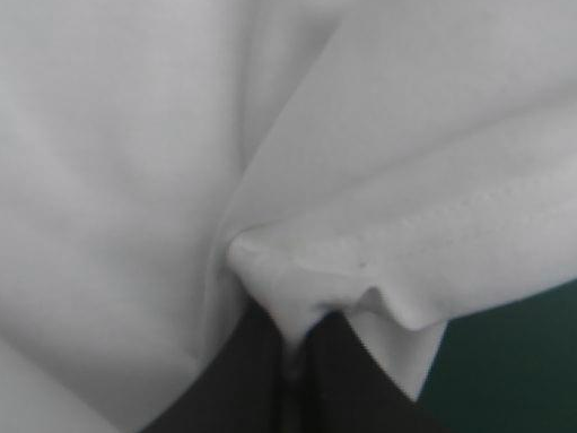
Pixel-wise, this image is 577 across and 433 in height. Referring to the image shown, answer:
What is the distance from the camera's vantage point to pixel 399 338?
0.125 meters

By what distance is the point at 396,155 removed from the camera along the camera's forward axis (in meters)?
0.119

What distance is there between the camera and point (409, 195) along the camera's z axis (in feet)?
0.390

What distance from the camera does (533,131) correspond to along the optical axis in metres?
0.117

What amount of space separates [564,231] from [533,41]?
40 millimetres

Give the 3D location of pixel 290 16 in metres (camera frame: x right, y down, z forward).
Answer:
(0.000, -0.041, 0.112)

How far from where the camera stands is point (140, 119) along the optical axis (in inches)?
4.68

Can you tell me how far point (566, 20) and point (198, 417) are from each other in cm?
10.3

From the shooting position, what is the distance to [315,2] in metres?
0.111

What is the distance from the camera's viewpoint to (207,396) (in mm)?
80

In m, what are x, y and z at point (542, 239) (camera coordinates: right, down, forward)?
(0.053, 0.005, 0.118)

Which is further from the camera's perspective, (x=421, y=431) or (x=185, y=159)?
(x=185, y=159)

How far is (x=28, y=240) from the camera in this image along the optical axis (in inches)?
5.06

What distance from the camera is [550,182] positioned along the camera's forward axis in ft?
0.386

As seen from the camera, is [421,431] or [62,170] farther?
[62,170]

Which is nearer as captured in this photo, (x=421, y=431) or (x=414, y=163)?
(x=421, y=431)

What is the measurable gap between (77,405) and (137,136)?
0.230 ft

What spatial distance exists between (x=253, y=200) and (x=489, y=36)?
0.060 meters

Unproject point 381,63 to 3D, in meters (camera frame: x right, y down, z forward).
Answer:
(0.019, -0.032, 0.115)

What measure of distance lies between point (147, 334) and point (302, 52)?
0.243 ft

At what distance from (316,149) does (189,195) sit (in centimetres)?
3.0
